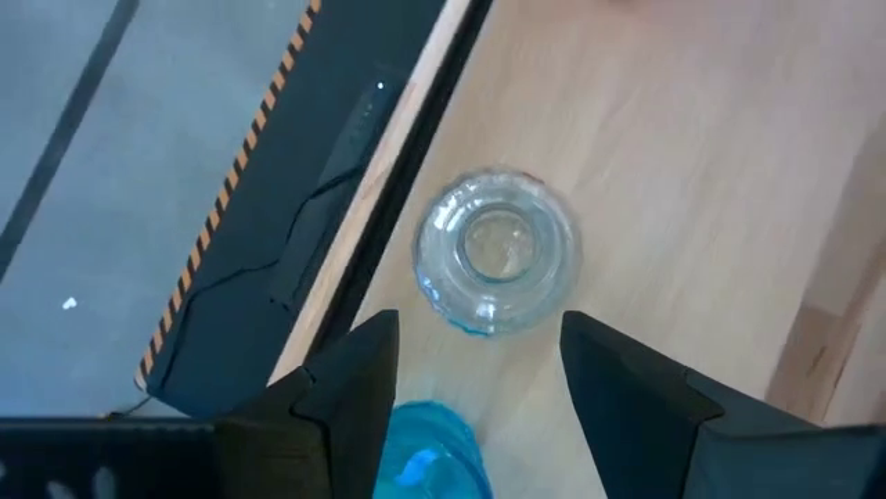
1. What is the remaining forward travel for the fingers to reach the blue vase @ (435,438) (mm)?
59
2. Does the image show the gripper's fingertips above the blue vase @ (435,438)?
yes
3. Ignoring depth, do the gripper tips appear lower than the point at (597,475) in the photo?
no
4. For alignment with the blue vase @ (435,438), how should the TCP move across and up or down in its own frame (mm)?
15 left, 87 down
